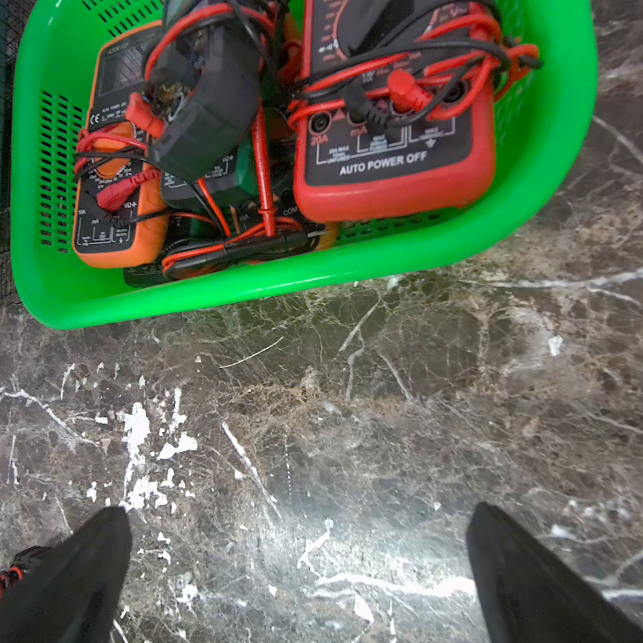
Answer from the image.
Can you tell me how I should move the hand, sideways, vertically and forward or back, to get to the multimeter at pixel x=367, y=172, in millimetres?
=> 29 millimetres to the right / 72 millimetres up / 104 millimetres forward.
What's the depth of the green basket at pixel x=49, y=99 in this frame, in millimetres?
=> 310 millimetres.
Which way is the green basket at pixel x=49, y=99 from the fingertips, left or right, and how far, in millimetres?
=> 217 millimetres to the left.
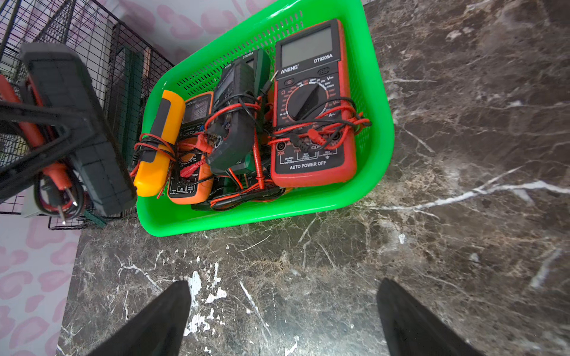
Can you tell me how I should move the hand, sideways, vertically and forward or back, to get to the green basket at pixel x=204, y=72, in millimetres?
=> 137 millimetres to the left / 88 millimetres up / 321 millimetres forward.
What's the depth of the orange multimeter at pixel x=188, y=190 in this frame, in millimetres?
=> 295 millimetres.
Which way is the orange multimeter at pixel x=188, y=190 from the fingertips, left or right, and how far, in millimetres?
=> 141 millimetres to the left.
